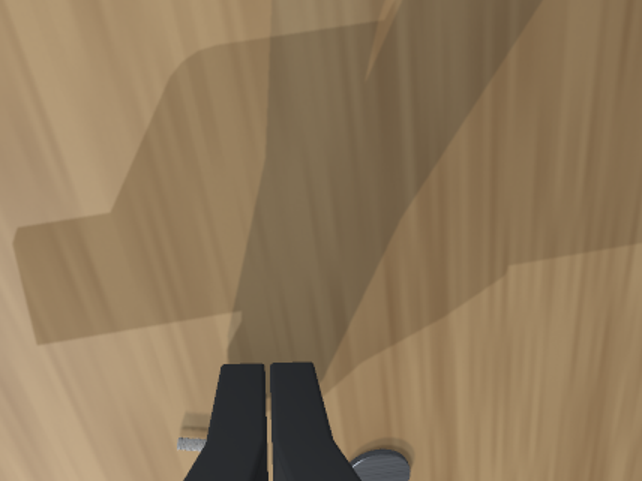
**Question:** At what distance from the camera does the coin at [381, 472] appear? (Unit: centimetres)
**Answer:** 15.7 centimetres.

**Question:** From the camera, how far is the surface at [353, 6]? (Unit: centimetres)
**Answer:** 10.1 centimetres.

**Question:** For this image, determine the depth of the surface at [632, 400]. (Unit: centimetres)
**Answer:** 16.8 centimetres.

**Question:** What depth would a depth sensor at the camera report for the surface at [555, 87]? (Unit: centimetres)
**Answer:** 11.7 centimetres.

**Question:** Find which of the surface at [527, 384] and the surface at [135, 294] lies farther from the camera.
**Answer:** The surface at [527, 384].

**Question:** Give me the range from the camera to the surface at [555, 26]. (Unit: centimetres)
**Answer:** 11.1 centimetres.

